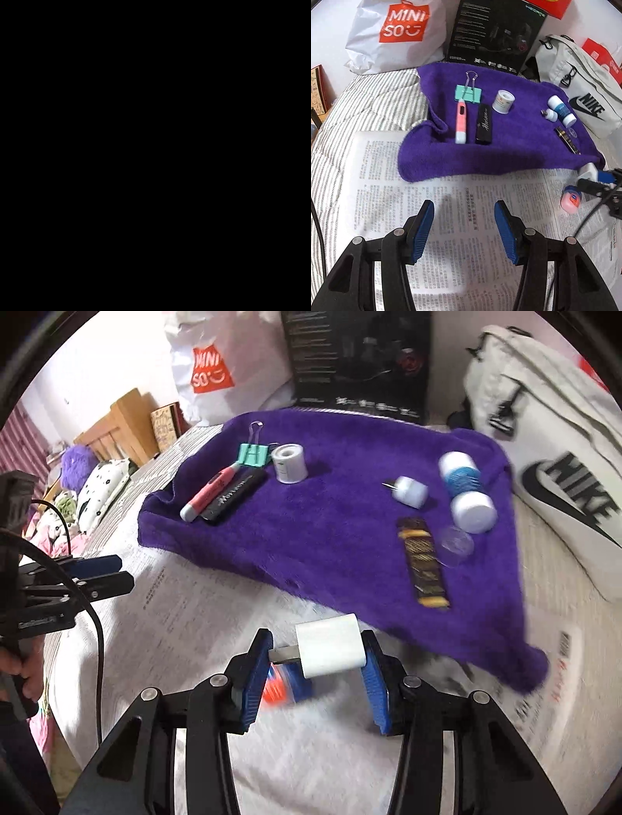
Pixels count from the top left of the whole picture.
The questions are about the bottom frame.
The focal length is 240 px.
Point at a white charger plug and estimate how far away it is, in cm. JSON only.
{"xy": [331, 650], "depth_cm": 10.0}
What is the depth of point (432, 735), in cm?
5.0
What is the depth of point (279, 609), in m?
0.169
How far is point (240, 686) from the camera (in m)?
0.074
